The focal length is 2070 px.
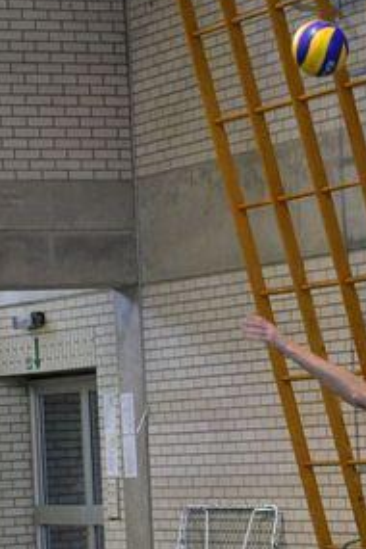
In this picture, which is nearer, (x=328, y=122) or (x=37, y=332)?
(x=328, y=122)

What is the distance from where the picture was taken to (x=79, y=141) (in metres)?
16.2

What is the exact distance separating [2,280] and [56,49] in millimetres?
1864

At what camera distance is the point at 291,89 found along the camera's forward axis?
41.9 feet

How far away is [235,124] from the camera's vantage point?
1498cm

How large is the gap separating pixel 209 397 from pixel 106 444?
1577mm

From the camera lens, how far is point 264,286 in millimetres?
13493

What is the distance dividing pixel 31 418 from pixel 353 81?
24.1 feet

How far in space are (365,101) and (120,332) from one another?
3.68 meters

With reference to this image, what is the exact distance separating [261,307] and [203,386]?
220 centimetres

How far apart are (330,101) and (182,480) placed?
11.3ft

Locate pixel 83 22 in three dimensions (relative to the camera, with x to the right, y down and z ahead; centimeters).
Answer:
(-77, -196, 1622)

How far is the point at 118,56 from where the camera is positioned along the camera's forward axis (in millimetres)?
16322

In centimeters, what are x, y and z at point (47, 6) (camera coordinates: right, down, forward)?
(-104, -206, 1611)

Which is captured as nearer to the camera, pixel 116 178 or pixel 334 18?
pixel 334 18

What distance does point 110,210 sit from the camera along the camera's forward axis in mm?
16158

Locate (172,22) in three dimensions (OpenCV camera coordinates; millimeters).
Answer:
(-78, -1898, 15710)

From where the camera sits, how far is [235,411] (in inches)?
590

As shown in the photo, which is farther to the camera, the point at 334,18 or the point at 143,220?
the point at 143,220

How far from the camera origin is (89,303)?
1707 cm

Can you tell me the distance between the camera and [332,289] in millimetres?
13886
